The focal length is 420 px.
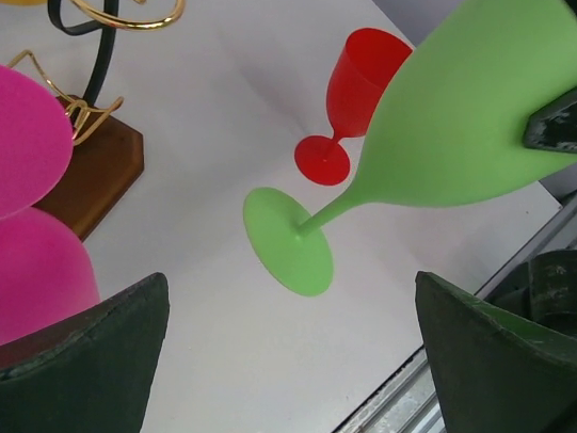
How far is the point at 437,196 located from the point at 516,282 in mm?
395

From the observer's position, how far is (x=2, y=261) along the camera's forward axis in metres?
0.19

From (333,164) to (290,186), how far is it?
70 millimetres

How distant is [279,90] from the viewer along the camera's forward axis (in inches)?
22.48

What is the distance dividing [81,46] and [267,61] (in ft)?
0.77

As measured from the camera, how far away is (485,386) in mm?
93

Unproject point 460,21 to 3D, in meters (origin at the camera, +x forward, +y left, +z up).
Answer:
(0.163, -0.067, 0.076)

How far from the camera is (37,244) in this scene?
7.86 inches

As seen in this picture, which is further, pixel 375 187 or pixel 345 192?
pixel 345 192

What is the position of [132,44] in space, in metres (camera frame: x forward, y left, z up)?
(0.537, 0.198, 0.219)

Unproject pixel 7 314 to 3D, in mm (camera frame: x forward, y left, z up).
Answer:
(196, 133, -46)

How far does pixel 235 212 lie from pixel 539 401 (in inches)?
16.09

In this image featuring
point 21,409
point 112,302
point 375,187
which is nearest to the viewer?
point 21,409

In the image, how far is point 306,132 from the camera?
1.802 ft

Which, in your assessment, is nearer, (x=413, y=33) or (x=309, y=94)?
(x=309, y=94)

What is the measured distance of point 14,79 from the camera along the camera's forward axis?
0.520ft

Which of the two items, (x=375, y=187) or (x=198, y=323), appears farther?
(x=198, y=323)

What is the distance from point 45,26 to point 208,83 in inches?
7.96

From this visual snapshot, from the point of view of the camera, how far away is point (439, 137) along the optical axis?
17.1 cm

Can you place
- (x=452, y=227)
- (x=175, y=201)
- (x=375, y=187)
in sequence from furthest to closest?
(x=452, y=227) > (x=175, y=201) > (x=375, y=187)

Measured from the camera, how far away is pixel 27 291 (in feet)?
0.64

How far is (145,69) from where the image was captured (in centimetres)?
52.3

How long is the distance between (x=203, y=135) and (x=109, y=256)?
181 mm
